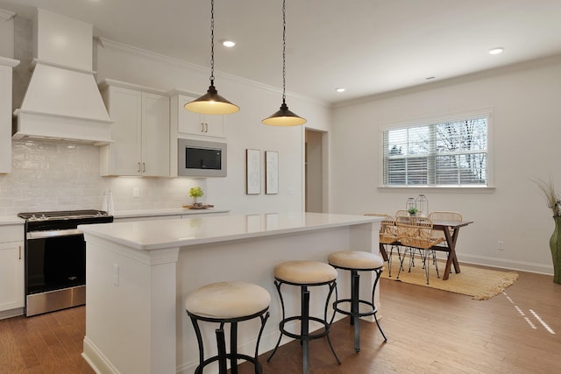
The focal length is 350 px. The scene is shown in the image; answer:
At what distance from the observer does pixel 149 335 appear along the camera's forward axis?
1.75 metres

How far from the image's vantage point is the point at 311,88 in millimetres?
6086

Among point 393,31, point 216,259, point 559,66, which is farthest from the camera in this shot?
point 559,66

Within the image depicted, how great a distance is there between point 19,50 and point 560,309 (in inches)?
236

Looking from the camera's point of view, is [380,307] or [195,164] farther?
[195,164]

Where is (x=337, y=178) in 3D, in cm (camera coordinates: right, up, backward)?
(119, 18, -721)

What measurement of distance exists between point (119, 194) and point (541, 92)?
18.8 feet

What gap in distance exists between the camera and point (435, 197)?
579 cm

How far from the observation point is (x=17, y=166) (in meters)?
3.54

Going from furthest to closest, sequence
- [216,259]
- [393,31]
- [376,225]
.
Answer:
1. [393,31]
2. [376,225]
3. [216,259]

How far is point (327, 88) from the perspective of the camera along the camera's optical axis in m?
6.14

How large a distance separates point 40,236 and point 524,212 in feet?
19.5

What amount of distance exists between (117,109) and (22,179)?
1204 mm

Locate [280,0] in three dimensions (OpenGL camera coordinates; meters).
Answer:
(0.00, 1.75, -3.24)

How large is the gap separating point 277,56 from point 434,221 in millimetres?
3121

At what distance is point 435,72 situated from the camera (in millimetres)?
5254

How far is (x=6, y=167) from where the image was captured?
10.7 feet

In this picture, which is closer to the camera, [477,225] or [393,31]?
[393,31]

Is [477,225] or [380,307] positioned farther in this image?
[477,225]

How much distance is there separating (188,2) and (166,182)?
7.53 ft

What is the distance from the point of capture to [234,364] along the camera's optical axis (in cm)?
202

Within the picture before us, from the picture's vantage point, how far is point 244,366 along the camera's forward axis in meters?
2.30

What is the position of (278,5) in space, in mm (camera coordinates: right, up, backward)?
(-21, 1748, -3336)
